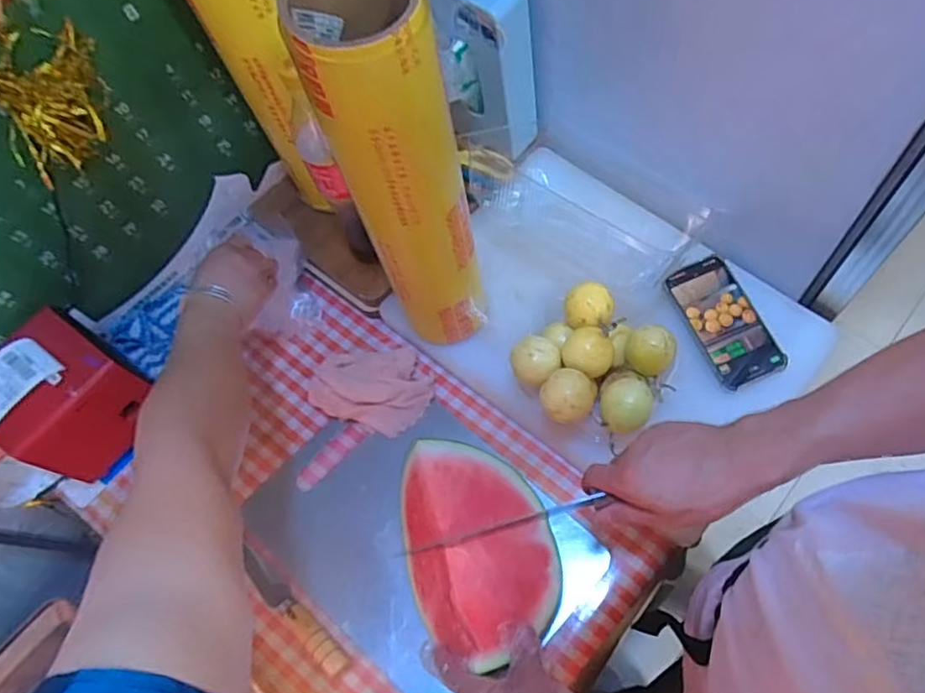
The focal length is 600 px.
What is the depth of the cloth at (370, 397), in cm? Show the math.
Edges: (307, 392), (434, 392)
Physical span across the view ≈ 14.3 cm
Apparent span = 434 − 307 = 127 px
Depth = focal length × physical span ÷ apparent span = 600 × 14.3 ÷ 127 = 67.6 cm
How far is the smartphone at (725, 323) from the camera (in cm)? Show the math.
Edges: (691, 263), (760, 379)
Physical span across the view ≈ 15.2 cm
Apparent span = √((760 − 691)² + (379 − 263)²) = 135 px
Depth = focal length × physical span ÷ apparent span = 600 × 15.2 ÷ 135 = 67.6 cm
